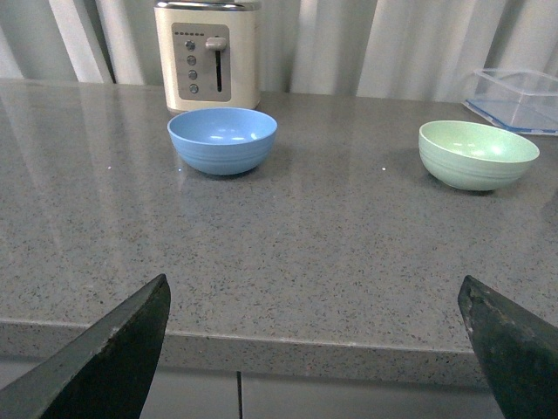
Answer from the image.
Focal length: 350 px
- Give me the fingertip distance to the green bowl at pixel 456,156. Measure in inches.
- My estimate: 13.6 inches.
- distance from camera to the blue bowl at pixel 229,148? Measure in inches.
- About 14.7 inches.
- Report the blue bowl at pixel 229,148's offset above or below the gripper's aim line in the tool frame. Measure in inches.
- The gripper's vertical error to the blue bowl at pixel 229,148, expressed in its own frame, is 2.2 inches down.
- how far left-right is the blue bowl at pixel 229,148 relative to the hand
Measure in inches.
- Best guess: 2.4 inches left.
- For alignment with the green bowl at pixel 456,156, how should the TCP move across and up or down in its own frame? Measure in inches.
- Move the gripper 7.4 inches right and 2.6 inches down.
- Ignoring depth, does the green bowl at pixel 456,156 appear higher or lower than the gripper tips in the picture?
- The green bowl at pixel 456,156 is higher in the picture.
